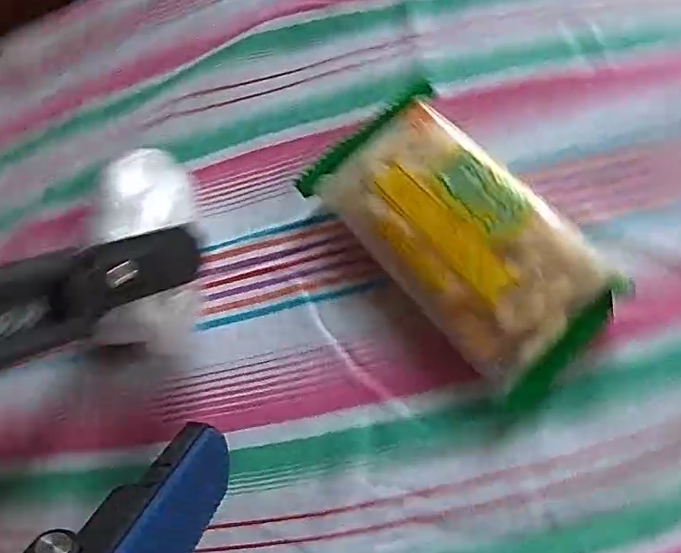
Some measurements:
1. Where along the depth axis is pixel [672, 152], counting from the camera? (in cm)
17.3
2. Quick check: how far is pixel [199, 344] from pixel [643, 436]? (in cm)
15.2
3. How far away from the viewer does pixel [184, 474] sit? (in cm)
10.0
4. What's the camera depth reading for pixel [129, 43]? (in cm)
27.7
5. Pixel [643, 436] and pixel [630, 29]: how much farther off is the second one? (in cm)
5.2
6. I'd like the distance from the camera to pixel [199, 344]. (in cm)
19.8
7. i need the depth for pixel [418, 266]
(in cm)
17.0
